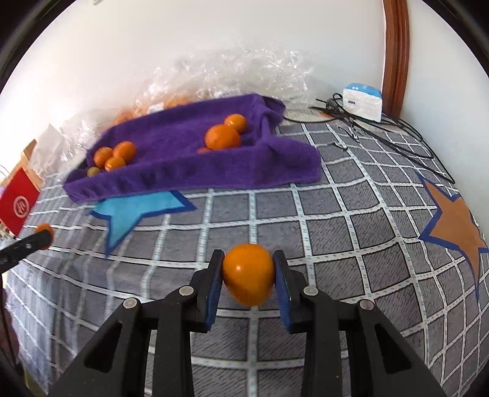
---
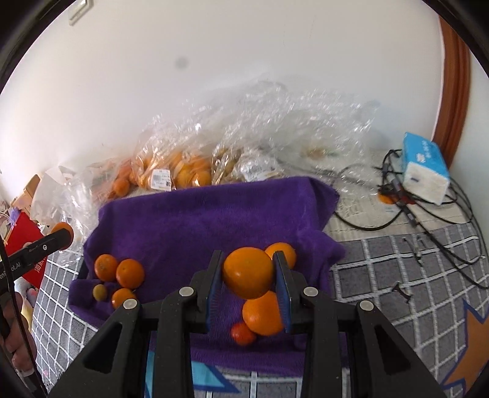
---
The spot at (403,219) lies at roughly 201 millimeters from the camera.
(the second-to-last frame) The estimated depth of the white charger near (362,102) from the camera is 286 millimeters.
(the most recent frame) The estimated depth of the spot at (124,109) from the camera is 314 millimeters.
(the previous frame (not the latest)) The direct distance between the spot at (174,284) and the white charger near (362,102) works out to 429 millimeters.
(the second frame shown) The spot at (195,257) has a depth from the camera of 218 millimeters.
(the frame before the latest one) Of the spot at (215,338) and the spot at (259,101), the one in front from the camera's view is the spot at (215,338).
